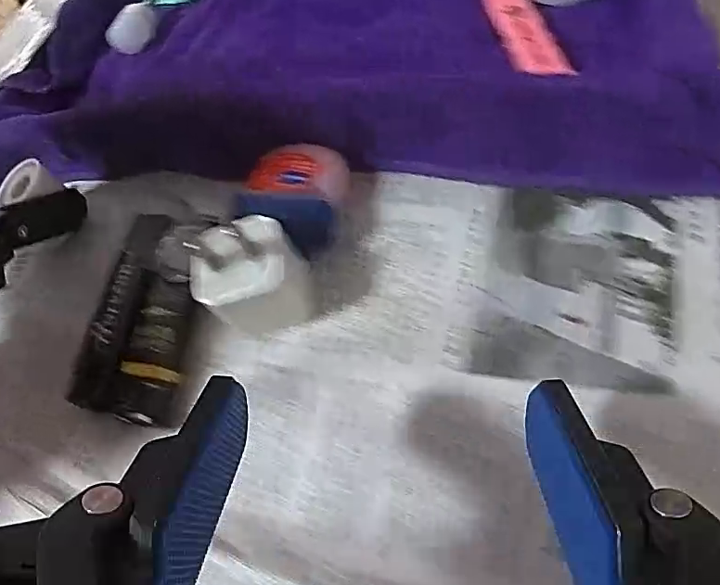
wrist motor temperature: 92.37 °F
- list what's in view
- A purple cloth, printed paper like newspaper, a dark box with gold markings, a white plug-like block with prongs, a red and blue item, a pinkish-red strip, and blue-padded gripper jaws.
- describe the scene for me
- A gripper with two blue-padded jaws is open over a surface covered in printed paper, with a purple cloth spread across the far side. A few small items are grouped on the left, including a dark package and a white plug-like block. The picture is a bit blurry, as if the camera was moving.
- What's the distance to the newspaper @ (x=700, y=354) from the camera position? Reply in plain English.
- 137mm, roughly.
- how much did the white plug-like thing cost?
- Can't tell from a photo.
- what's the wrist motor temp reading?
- The wrist motor temperature reads 92.37 °F.
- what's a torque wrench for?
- It tightens a bolt or nut to a set torque so it isn't left too loose or overtightened.
